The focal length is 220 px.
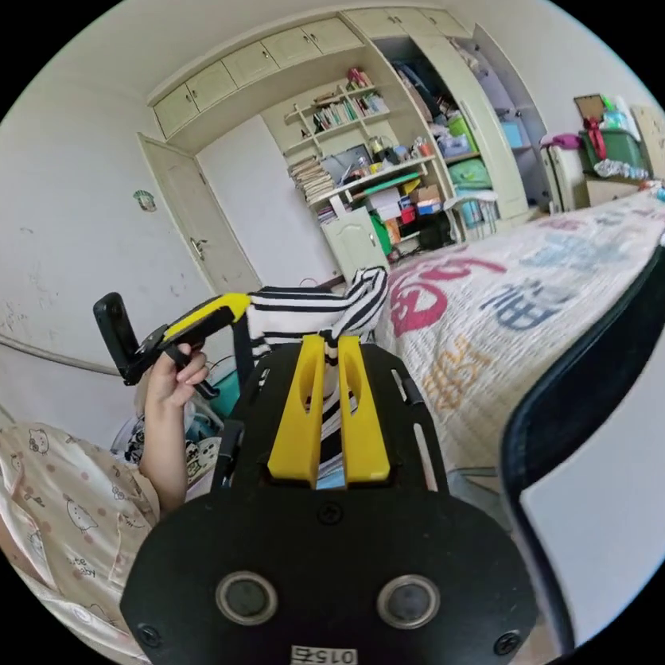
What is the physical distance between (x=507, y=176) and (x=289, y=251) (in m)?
2.172

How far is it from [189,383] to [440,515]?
0.944 feet

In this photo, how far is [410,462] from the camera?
59 millimetres

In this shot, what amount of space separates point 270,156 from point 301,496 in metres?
2.493

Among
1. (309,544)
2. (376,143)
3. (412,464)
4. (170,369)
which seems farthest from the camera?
(376,143)

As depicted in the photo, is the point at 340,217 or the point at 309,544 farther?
the point at 340,217

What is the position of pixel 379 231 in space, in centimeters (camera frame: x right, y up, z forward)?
(38.8, 83.4, 174.0)

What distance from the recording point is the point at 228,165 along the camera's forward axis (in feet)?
5.828

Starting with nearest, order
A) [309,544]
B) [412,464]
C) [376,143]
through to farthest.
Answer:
[309,544] < [412,464] < [376,143]

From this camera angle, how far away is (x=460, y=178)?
1439mm

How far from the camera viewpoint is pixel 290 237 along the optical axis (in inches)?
82.16

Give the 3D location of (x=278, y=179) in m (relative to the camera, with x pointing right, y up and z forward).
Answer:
(-0.510, 1.460, 1.839)

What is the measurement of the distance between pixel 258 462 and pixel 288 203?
2.309 metres

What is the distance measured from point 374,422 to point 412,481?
24 mm

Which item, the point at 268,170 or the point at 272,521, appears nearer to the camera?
the point at 272,521

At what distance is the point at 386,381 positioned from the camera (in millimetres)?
89

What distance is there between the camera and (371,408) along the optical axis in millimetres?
77

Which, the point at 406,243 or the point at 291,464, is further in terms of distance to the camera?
the point at 406,243

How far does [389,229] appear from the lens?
1782 mm

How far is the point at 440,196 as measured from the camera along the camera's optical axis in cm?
152.9

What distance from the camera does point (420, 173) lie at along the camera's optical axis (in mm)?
1478

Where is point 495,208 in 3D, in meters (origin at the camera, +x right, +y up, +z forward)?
(1.416, 1.101, 1.484)

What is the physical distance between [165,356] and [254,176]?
7.562 feet
